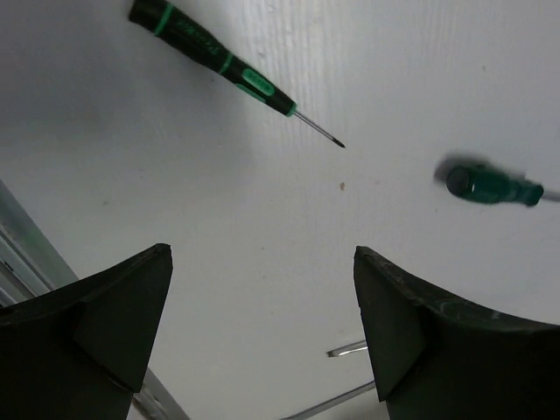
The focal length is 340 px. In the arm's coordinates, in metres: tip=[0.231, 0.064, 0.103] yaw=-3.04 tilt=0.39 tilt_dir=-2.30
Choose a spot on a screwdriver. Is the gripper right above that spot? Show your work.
Screwdriver: at (158, 17)
Going straight down, the gripper lands at: (223, 158)
Gap right in the image ≈ -0.026 m
Gap up in the image ≈ 0.083 m
Image right, in the arm's axes = (cos(yaw), sin(yaw)) = (cos(-3.04), sin(-3.04)) = (-0.995, -0.101)
Image up, in the arm's axes = (-sin(yaw), cos(yaw)) = (0.101, -0.995)
Move = gap right × image right + gap up × image up = -0.026 × (-0.995, -0.101) + 0.083 × (0.101, -0.995) = (0.034, -0.080) m
Goal = tip + move = (0.231, 0.064) + (0.034, -0.080) = (0.265, -0.016) m
Length of the move = √(0.034² + (-0.080)²) = 0.087 m
Lined up (within 0.02 m)? 0.087 ≥ 0.02, so no
